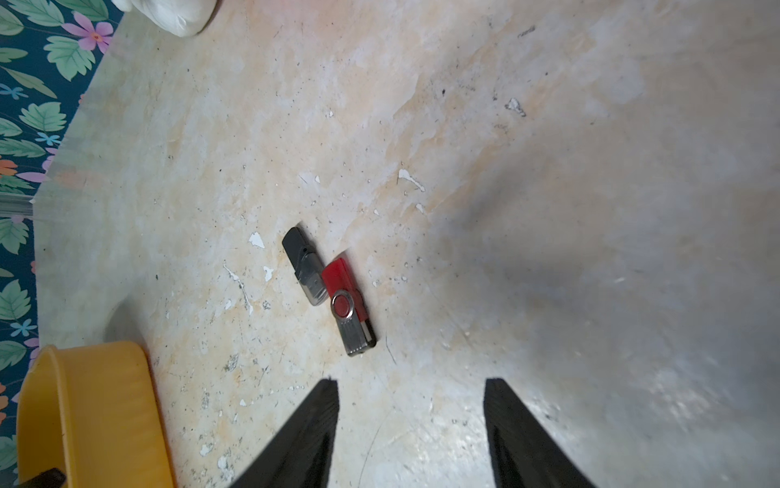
Operator: How wide should I open the fingers to get around the red drive?
Robot: 20 millimetres
Operator: distance from camera to the red drive?
A) 279 millimetres
B) 797 millimetres
C) 165 millimetres
D) 471 millimetres
Robot: C
